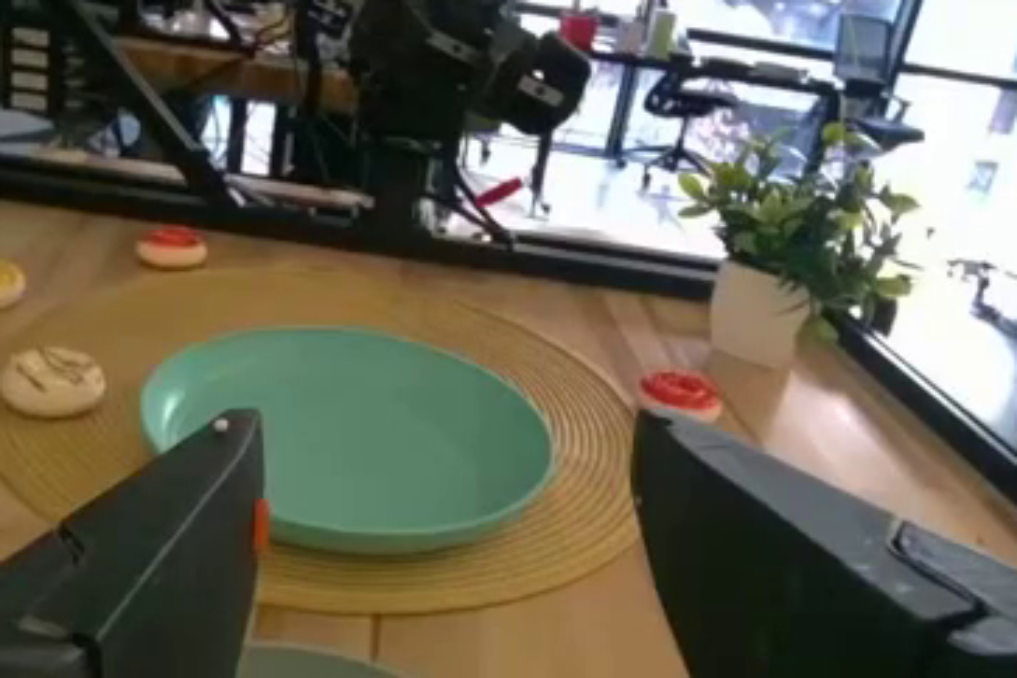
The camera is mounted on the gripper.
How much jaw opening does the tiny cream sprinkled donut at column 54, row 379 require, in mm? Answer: That'd be about 50 millimeters.
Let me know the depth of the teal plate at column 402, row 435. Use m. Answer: 0.472 meters or so.
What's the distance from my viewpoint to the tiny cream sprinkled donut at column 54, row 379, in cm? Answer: Estimated at 45.7 centimeters.
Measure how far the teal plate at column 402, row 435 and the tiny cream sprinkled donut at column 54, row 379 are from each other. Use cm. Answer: Somewhere around 17.8 centimeters.
